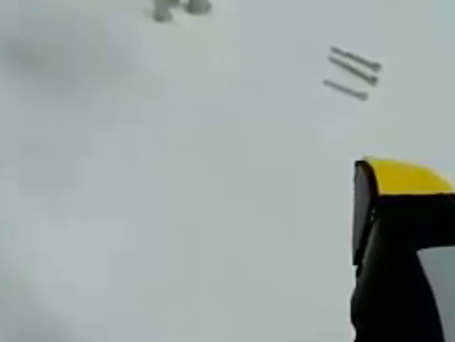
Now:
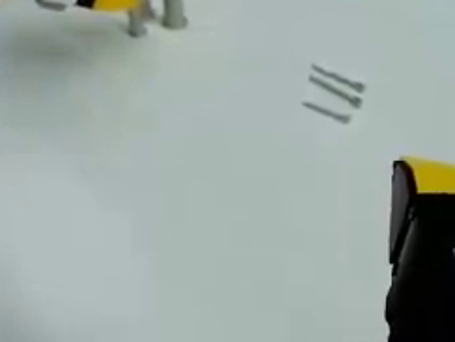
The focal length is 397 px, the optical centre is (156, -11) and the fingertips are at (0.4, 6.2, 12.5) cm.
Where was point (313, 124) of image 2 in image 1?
[331, 103]
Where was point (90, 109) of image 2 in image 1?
[115, 90]
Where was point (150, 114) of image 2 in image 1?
[174, 94]
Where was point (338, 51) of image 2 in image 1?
[351, 35]
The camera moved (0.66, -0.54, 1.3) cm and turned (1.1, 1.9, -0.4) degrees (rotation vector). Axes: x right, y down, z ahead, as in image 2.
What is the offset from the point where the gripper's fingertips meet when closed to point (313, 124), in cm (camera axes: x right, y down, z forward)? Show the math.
Match in image 1: (331, 103)
Lens distortion: too large to triangulate
Estimated depth ≈ 25.8 cm
Right of the camera ≈ 11.2 cm
Down from the camera ≈ 9.7 cm
Offset = (right, down, depth) − fingertips = (11.2, 9.7, 25.8) − (0.4, 6.2, 12.5) = (10.8, 3.5, 13.3) cm
Would the fingertips close on that exact spot? no
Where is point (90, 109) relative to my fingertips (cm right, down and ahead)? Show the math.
Match in image 1: (115, 90)
Lens distortion: too large to triangulate
Estimated depth ≈ 30.0 cm
Right of the camera ≈ -5.2 cm
Down from the camera ≈ 9.4 cm
Offset = (right, down, depth) − fingertips = (-5.2, 9.4, 30.0) − (0.4, 6.2, 12.5) = (-5.6, 3.2, 17.5) cm
Would the fingertips close on that exact spot? no
